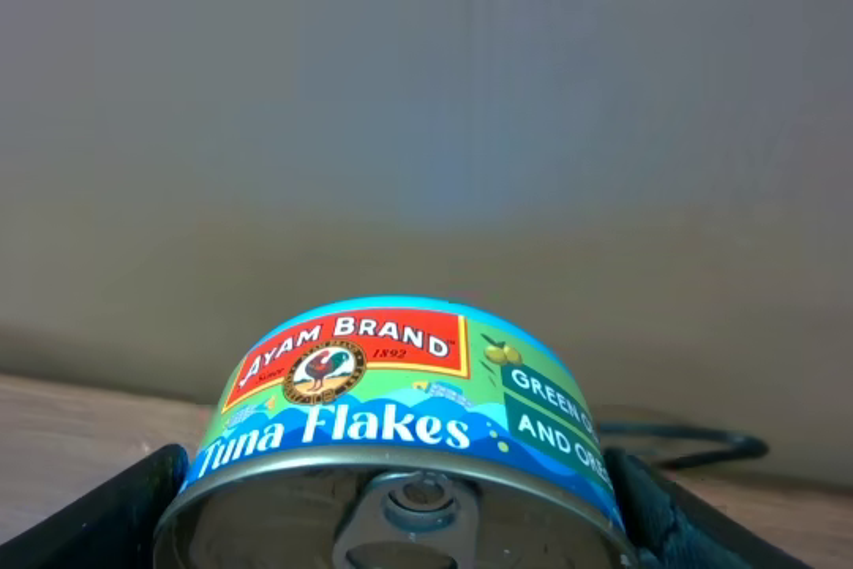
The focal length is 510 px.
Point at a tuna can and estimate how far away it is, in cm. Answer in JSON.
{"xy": [400, 452], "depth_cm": 6.6}
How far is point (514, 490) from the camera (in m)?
0.07
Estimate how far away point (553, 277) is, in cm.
20.4
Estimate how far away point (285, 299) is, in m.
0.25
